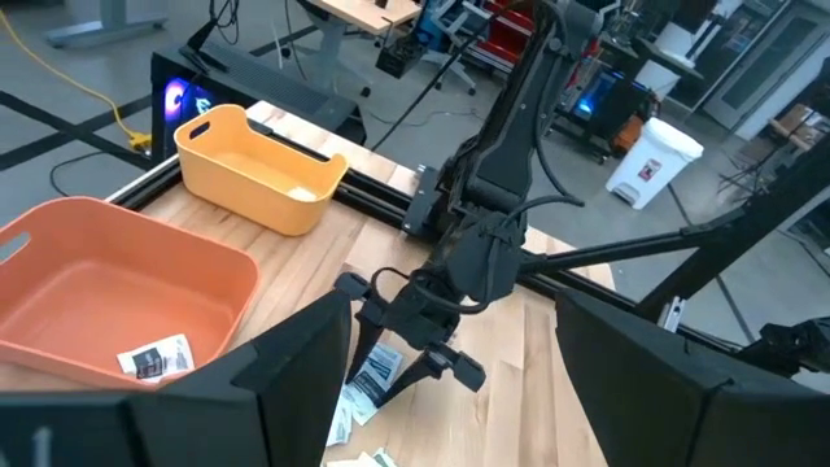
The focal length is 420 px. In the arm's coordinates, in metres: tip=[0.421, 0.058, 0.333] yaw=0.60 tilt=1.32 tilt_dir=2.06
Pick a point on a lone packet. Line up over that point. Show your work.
Lone packet: at (160, 359)
Where the gripper would land: below the picture
Error right in the picture ≈ -0.143 m
Error up in the picture ≈ 0.170 m
Picture right, in the arm's axes = (cos(yaw), sin(yaw)) = (cos(0.60), sin(0.60)) = (0.825, 0.565)
Picture up, in the arm's axes = (-sin(yaw), cos(yaw)) = (-0.565, 0.825)
Move = error right × picture right + error up × picture up = -0.143 × (0.825, 0.565) + 0.170 × (-0.565, 0.825) = (-0.214, 0.059) m
Goal = tip + move = (0.421, 0.058) + (-0.214, 0.059) = (0.207, 0.117) m
Distance to move = √((-0.214)² + 0.059²) = 0.222 m
Lined up before moving (within 0.02 m)? 0.222 ≥ 0.02, so no
